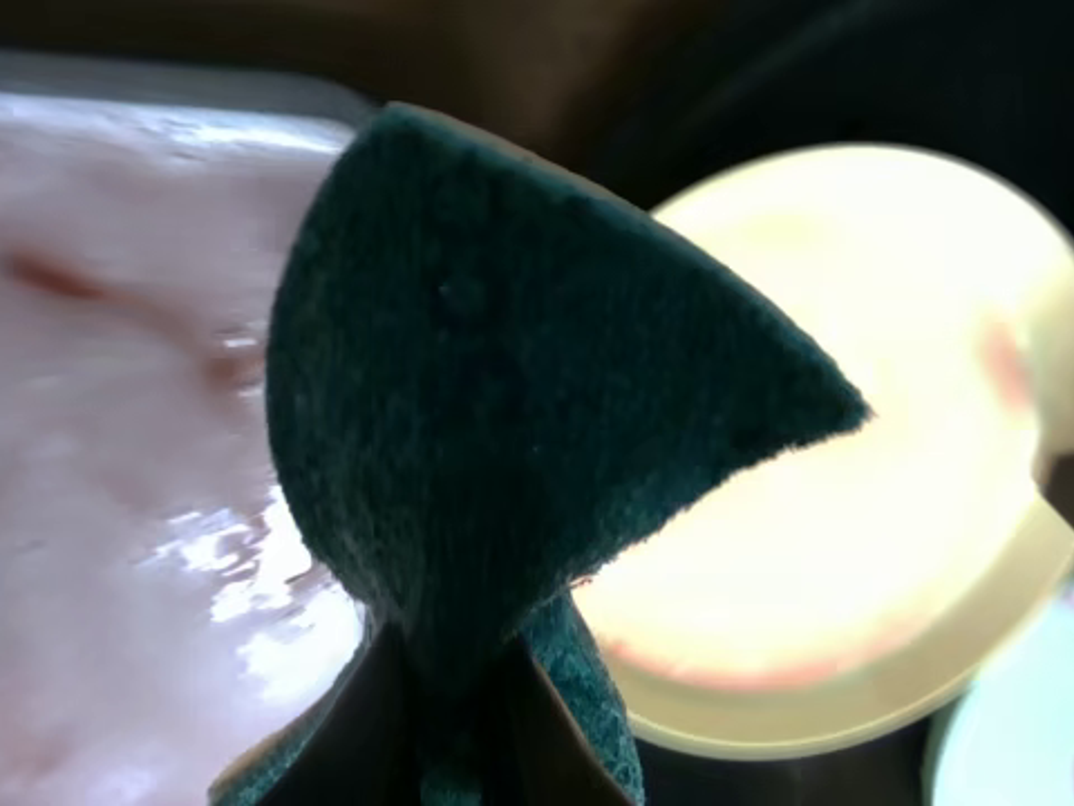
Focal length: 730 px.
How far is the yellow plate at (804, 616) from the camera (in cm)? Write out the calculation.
Physical span ~ 18.4 cm
Edges: (796, 756), (923, 153)
Span in pixels = sqrt((923 - 796)**2 + (756 - 153)**2) = 616 px
Distance from the camera = focal length * physical span / span in pixels = 730 * 18.4 / 616 = 21.8 cm
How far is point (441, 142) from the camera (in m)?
0.083
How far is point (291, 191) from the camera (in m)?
0.198
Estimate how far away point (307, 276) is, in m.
0.092
